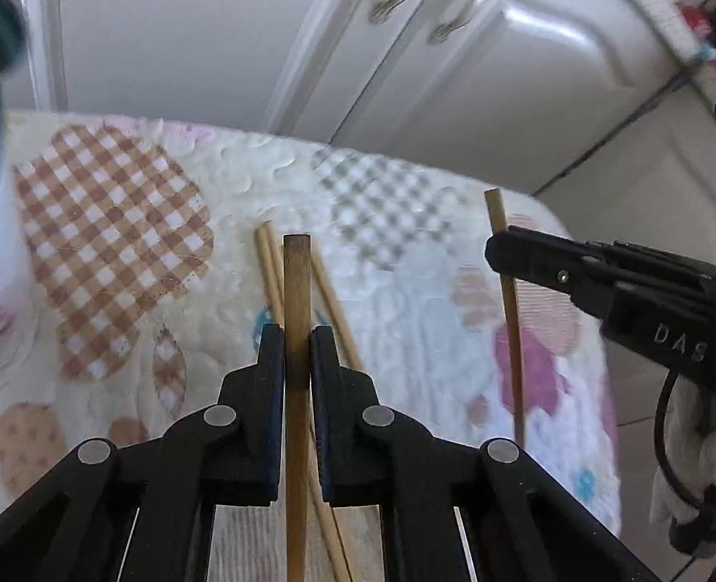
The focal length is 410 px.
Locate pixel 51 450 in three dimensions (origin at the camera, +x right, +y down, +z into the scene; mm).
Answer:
(-131, 77, 132)

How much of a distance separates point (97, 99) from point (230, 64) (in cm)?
16.1

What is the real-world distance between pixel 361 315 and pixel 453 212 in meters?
0.121

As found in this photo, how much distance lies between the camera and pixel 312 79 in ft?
1.308

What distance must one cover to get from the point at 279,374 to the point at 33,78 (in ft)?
1.469

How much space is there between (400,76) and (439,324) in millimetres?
306

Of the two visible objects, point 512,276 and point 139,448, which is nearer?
point 139,448

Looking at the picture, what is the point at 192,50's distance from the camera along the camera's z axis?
32.5cm

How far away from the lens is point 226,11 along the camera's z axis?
0.292 meters

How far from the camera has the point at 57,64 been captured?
284mm

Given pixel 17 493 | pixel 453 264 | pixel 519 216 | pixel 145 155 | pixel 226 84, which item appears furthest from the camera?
pixel 226 84

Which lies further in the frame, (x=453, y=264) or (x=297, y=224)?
(x=453, y=264)

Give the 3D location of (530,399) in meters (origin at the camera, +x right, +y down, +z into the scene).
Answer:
(0.129, 0.082, 0.276)

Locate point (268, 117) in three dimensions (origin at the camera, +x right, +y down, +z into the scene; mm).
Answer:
(-104, -207, 445)

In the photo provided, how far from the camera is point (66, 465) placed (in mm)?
57

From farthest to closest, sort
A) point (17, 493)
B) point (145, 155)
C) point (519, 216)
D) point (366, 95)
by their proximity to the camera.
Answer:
point (366, 95) > point (519, 216) > point (145, 155) > point (17, 493)

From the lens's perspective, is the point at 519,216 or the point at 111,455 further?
the point at 519,216

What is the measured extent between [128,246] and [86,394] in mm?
78

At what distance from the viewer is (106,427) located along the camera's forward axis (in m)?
0.150

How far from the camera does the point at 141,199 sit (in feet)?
0.628

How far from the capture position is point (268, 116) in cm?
44.2

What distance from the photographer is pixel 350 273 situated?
9.46 inches

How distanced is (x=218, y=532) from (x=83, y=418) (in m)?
0.081
